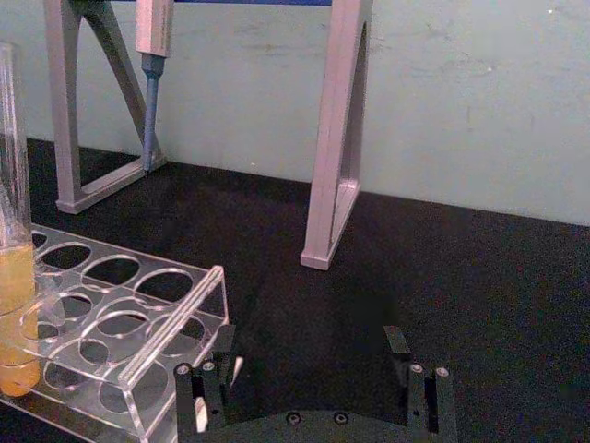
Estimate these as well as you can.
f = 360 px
**Question:** Estimate the distance between the camera and pixel (110,298).
**Answer:** About 7.3 inches.

**Question:** Determine whether pixel (502,54) is positioned farther from the camera than pixel (194,103).
**Answer:** No.

**Question:** What's the distance from my viewpoint to pixel (50,239)?
**Answer:** About 8.8 inches.

**Question:** Pixel (557,204) farther than pixel (443,334) by?
**Answer:** About 5.6 inches.

**Question:** Give the 3D distance separating pixel (194,103) and pixel (299,312).
**Answer:** About 13.1 inches.

**Question:** What's the z-distance of pixel (299,312) from the camera?
**Answer:** About 10.8 inches.

